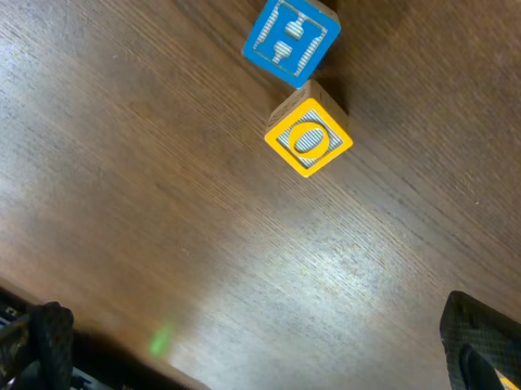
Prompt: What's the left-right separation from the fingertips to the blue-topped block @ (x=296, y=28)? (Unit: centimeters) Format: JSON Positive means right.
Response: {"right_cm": 2.1}

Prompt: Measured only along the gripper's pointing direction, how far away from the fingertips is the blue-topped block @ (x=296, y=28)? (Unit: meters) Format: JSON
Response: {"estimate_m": 0.082}

